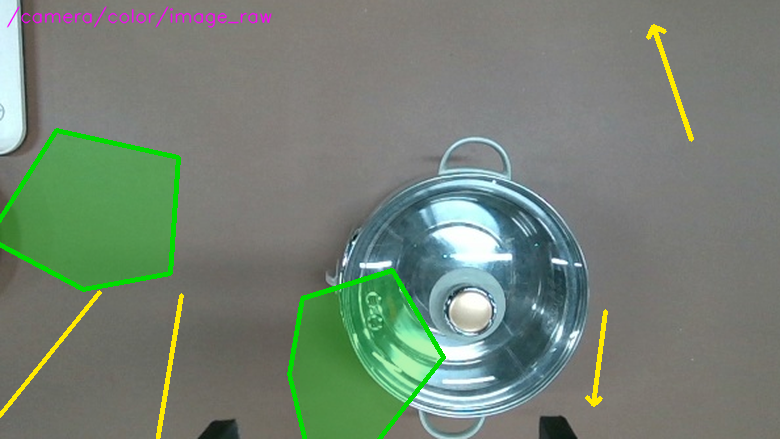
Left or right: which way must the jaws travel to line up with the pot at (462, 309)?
right

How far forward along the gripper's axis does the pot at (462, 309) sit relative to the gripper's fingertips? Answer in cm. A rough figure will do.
28

